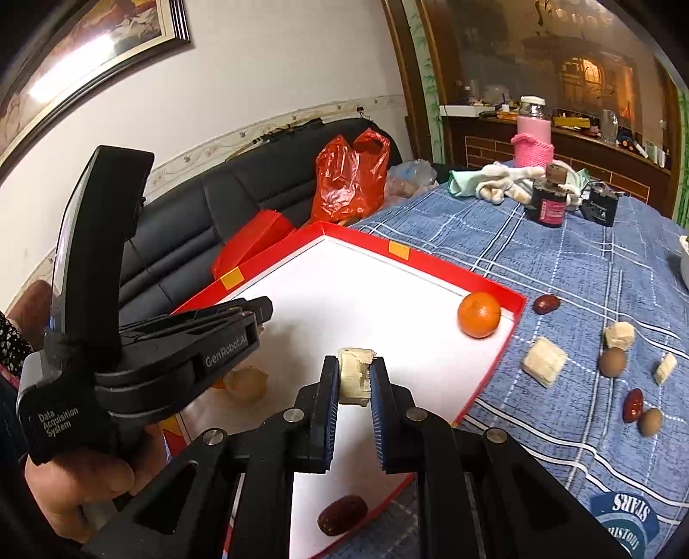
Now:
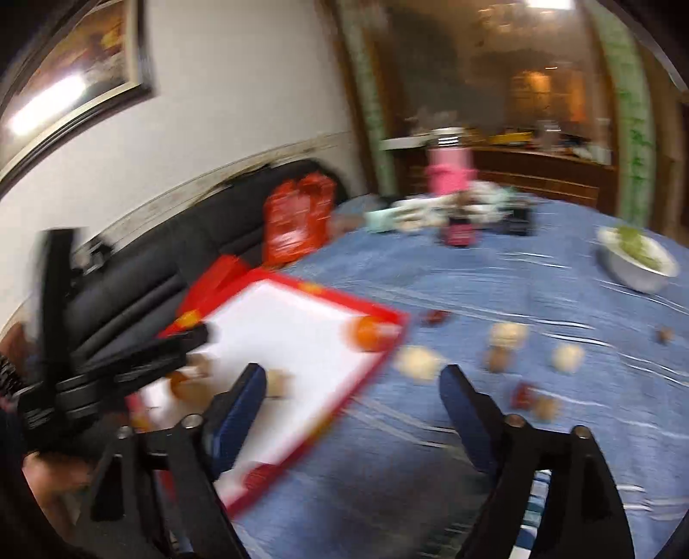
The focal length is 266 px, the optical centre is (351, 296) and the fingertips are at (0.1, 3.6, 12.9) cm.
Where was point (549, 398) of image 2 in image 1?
[655, 412]
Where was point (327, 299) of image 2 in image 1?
[418, 264]
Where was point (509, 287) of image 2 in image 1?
[606, 278]
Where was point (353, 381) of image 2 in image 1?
[474, 377]
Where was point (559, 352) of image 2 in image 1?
[659, 361]
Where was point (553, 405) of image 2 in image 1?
[657, 420]
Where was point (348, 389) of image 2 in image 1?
[472, 389]
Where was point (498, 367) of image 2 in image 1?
[613, 371]
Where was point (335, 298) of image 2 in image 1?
[430, 264]
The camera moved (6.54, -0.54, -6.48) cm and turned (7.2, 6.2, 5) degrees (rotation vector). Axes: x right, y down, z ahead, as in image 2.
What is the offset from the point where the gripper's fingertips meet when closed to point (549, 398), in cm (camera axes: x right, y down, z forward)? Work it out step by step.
Match in image 1: (655, 412)
Lens distortion: too large to triangulate
Depth by eye ~ 15.1 cm
Right of the camera ~ 15.2 cm
Down from the camera ~ 7.9 cm
Offset = (right, down, depth) - fingertips = (15.2, 7.9, 15.1) - (0.1, 3.6, 12.9) = (15.1, 4.3, 2.2) cm
Would the fingertips close on that exact spot? no
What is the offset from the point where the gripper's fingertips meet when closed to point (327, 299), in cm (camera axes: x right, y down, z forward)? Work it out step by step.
Match in image 1: (418, 264)
Lens distortion: small
With the camera's turn undone = (418, 264) rotated by (-7.2, -6.2, -5) degrees = (386, 294)
Parallax in x = 386 - 327 = 59 px
Pixels from centre = 386 - 351 = 35 px
Depth = (focal length * move right - pixels from centre * move ahead) / parallax = (266 * 6.54 - 35 * (-6.48)) / 59 = (1739.64 - (-226.8)) / 59 = 1966.44 / 59 = 33.3 cm
Right of the camera ~ -3.1 cm
Down from the camera ~ 0.5 cm
Offset = (right, down, depth) - fingertips = (-3.1, 0.5, 33.3) - (0.1, 3.6, 12.9) = (-3.2, -3.1, 20.4) cm
Would the fingertips close on that exact spot? no
